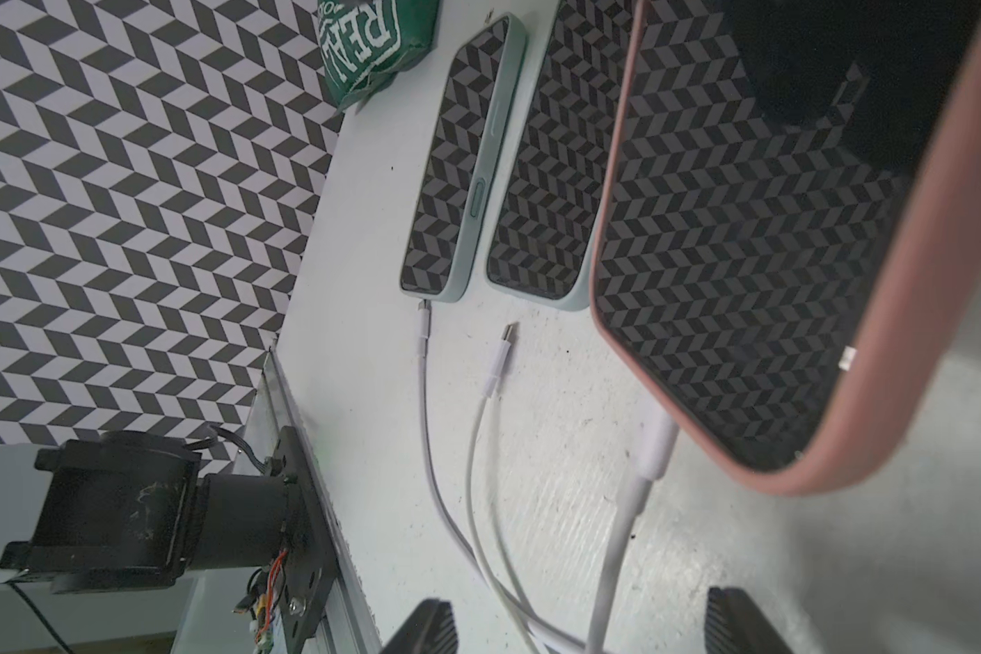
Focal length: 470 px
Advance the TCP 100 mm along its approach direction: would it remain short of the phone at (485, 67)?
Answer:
yes
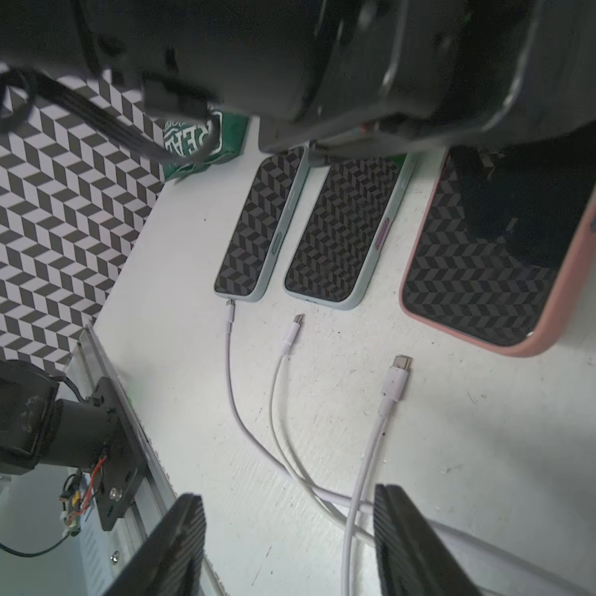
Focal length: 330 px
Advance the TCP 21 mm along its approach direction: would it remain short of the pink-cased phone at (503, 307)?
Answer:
yes
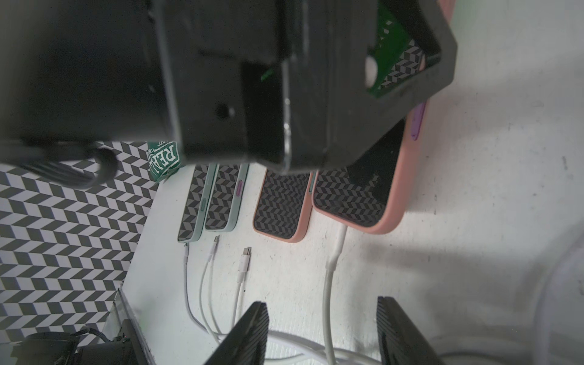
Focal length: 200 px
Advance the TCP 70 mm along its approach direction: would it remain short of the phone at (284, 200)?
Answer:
yes
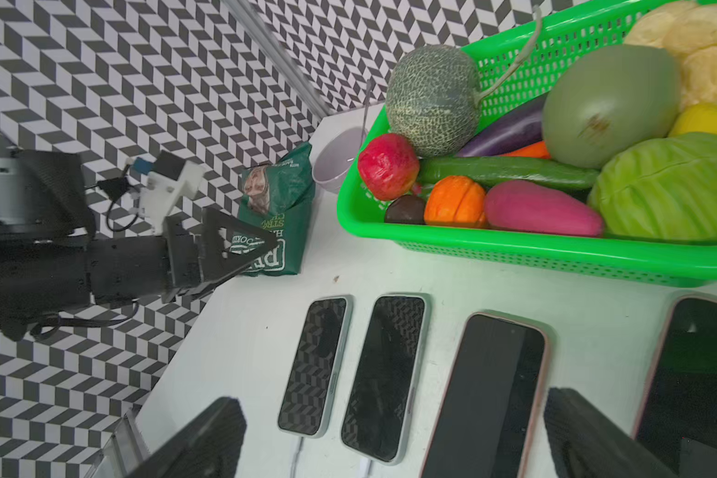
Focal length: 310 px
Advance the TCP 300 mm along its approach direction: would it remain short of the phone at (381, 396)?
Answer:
no
